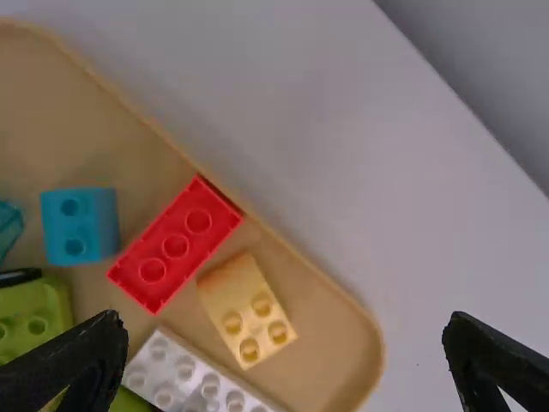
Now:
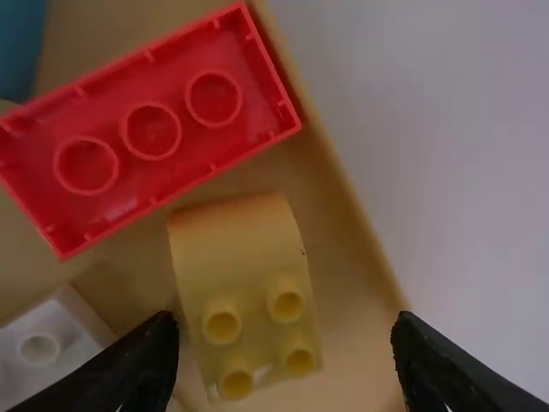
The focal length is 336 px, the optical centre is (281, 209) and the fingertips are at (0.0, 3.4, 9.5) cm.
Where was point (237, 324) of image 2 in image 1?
[243, 325]
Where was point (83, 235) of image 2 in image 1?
[160, 302]
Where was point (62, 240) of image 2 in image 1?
[151, 307]
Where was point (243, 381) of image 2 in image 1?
[253, 354]
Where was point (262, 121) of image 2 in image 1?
[224, 223]
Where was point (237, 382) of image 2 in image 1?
[250, 355]
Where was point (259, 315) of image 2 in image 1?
[253, 318]
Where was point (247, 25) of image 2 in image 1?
[201, 185]
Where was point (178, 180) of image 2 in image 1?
[194, 264]
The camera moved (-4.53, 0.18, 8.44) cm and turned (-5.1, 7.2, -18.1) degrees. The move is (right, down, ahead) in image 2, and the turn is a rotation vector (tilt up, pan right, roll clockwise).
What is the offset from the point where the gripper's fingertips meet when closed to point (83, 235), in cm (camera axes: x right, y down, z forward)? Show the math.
Same point in image 1: (160, 302)
Lens distortion: small, but there's too little parallax to triangulate reliably
Depth ≈ 7.9 cm
Right of the camera = (x − centre x) × depth / focal length = (83 − 281) × 7.9 / 336 = -4.7 cm
Down from the camera = (y − centre y) × depth / focal length = (235 − 209) × 7.9 / 336 = 0.6 cm
From the fingertips = (right, down, depth) − fingertips = (-4.7, 0.6, 7.9) − (0.0, 3.4, 9.5) = (-4.7, -2.8, -1.6) cm
Between the fingers? no
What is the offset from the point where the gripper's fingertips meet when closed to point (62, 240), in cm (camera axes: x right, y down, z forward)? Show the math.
Same point in image 1: (151, 307)
Lens distortion: small
Corrected for the turn = (151, 307) rotated by (5.1, -7.2, 18.1) degrees = (82, 227)
Parallax in x = 82 − 62 = 20 px
Pixels from centre = 82 − 281 = -199 px
Depth = (focal length × move right − pixels from centre × move ahead) / parallax = (336 × (-4.53) − (-199) × 8.44) / 20 = (-1522.08 − (-1679.56)) / 20 = 157.48 / 20 = 7.9 cm
Right of the camera = (x − centre x) × depth / focal length = (62 − 281) × 7.9 / 336 = -5.1 cm
Down from the camera = (y − centre y) × depth / focal length = (240 − 209) × 7.9 / 336 = 0.7 cm
From the fingertips = (right, down, depth) − fingertips = (-5.1, 0.7, 7.9) − (0.0, 3.4, 9.5) = (-5.1, -2.7, -1.6) cm
Between the fingers? no
